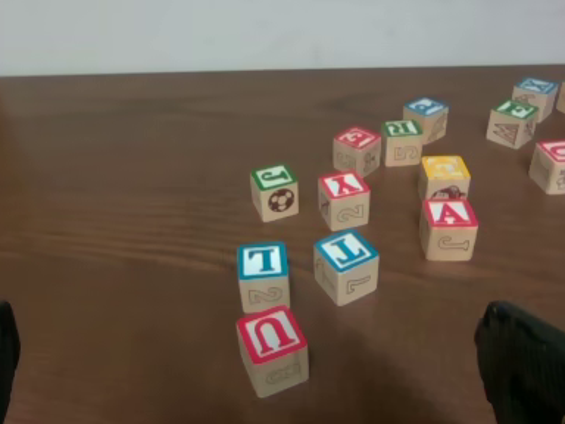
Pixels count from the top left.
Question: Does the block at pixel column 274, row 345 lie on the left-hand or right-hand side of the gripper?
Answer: right

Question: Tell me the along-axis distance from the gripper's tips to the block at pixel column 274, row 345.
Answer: 10.7 cm

